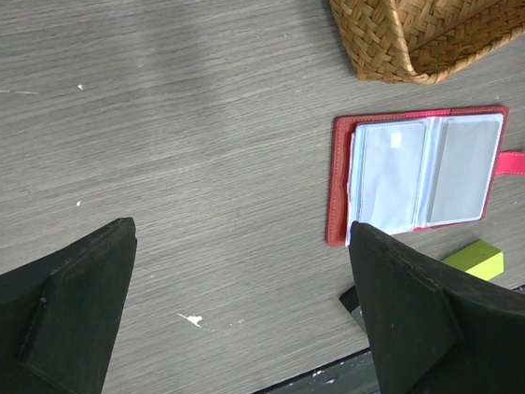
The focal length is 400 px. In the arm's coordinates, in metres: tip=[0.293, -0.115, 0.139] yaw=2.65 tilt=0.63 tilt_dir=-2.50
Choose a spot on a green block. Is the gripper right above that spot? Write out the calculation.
Green block: pixel (476, 259)
Spot straight below the gripper: (185, 147)
Gap right in the picture ≈ 0.256 m
Gap up in the picture ≈ -0.119 m
Picture right, in the arm's axes = (cos(yaw), sin(yaw)) = (cos(2.65), sin(2.65)) = (-0.882, 0.472)
Picture up, in the arm's axes = (-sin(yaw), cos(yaw)) = (-0.472, -0.882)
Move = gap right * picture right + gap up * picture up = 0.256 * (-0.882, 0.472) + (-0.119) * (-0.472, -0.882) = (-0.170, 0.226) m
Goal = tip + move = (0.293, -0.115) + (-0.170, 0.226) = (0.123, 0.111) m
Length of the move = sqrt((-0.170)^2 + 0.226^2) = 0.283 m
Lined up (within 0.02 m)? 0.283 >= 0.02, so no
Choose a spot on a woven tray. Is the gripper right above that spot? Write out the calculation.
Woven tray: pixel (430, 7)
Spot straight below the gripper: (185, 147)
Gap right in the picture ≈ 0.176 m
Gap up in the picture ≈ 0.090 m
Picture right, in the arm's axes = (cos(yaw), sin(yaw)) = (cos(2.65), sin(2.65)) = (-0.882, 0.472)
Picture up, in the arm's axes = (-sin(yaw), cos(yaw)) = (-0.472, -0.882)
Move = gap right * picture right + gap up * picture up = 0.176 * (-0.882, 0.472) + 0.090 * (-0.472, -0.882) = (-0.198, 0.004) m
Goal = tip + move = (0.293, -0.115) + (-0.198, 0.004) = (0.095, -0.111) m
Length of the move = sqrt((-0.198)^2 + 0.004^2) = 0.198 m
Lined up (within 0.02 m)? 0.198 >= 0.02, so no
